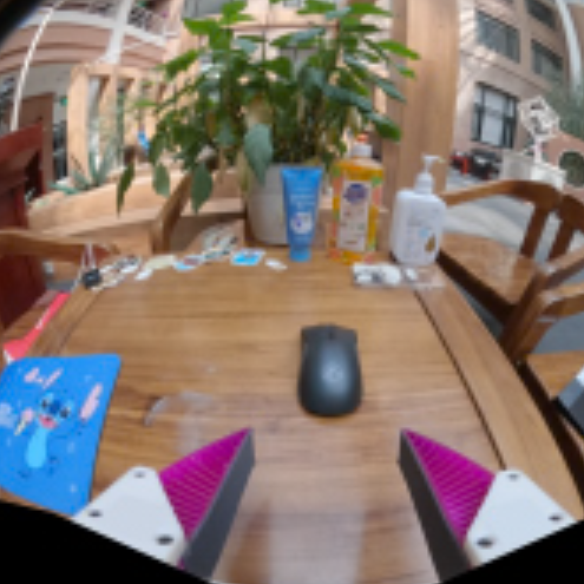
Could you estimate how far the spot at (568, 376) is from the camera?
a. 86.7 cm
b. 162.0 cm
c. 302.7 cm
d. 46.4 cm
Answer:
d
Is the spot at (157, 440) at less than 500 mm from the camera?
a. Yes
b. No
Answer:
a
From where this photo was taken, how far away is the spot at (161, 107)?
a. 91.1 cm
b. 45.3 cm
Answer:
a
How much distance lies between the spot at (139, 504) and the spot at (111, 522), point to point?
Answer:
1.5 cm
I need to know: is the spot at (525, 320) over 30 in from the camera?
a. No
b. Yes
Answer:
a
